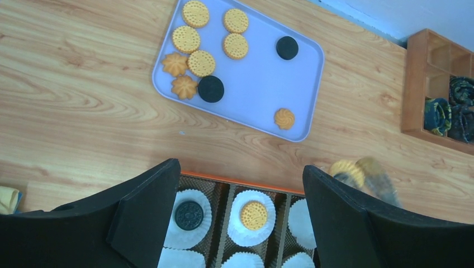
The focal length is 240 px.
In pixel coordinates where y counts downward from the top row, which of the swirl cookie seen at [283, 114] or the golden cookie seen at [186, 39] has the smaller y value?

the golden cookie

If this photo were flipped vertically, which side of the golden cookie seen at [186, 39] would the swirl cookie seen at [283, 114] appear on, right or left?

right

If the arms must not cross, with one working from the image's left and the other from its right, which object goes to the right arm, the golden cookie seen at [186, 39] or the swirl cookie seen at [283, 114]?

the swirl cookie

